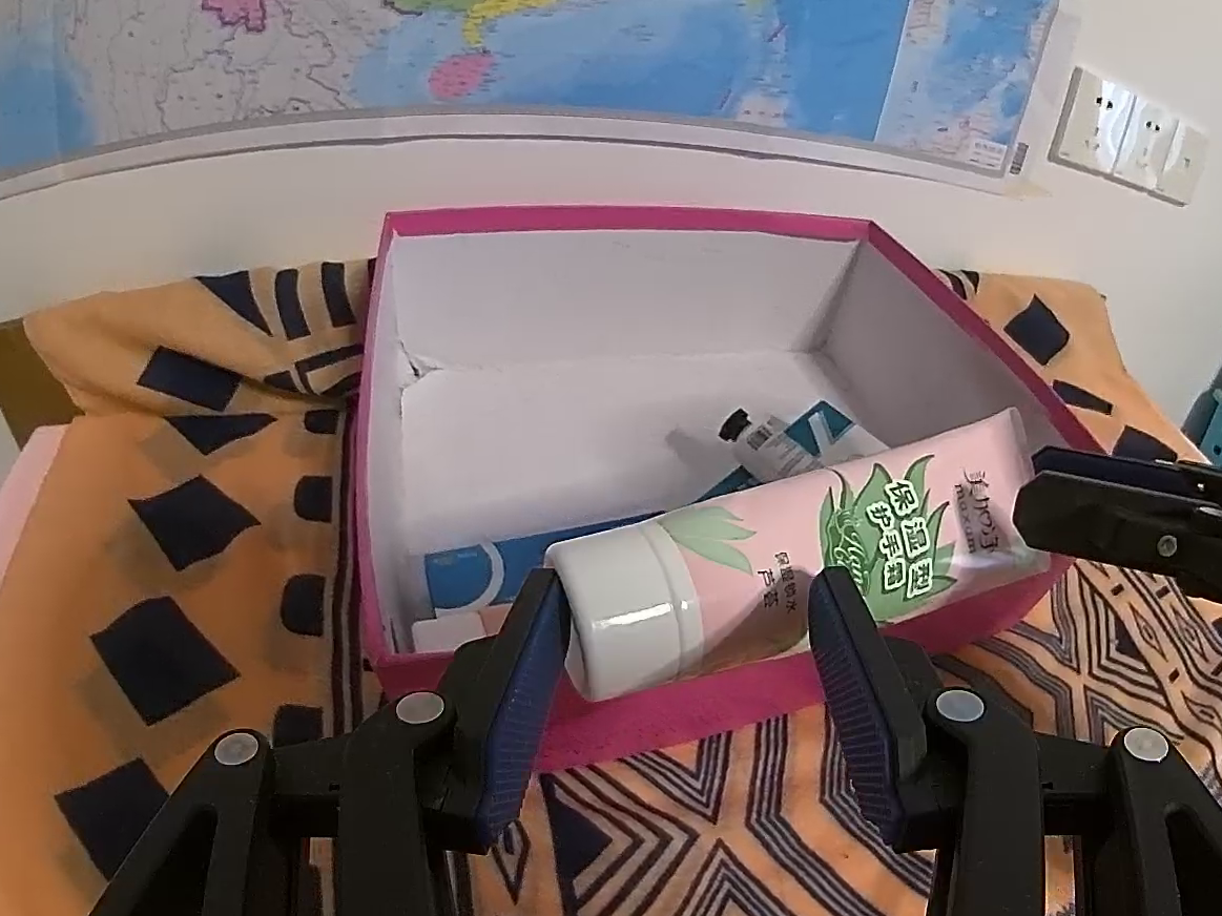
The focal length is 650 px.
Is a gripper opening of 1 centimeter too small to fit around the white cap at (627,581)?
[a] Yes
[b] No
a
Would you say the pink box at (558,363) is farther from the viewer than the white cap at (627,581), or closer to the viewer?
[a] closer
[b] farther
b
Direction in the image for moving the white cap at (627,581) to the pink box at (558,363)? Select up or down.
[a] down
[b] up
b
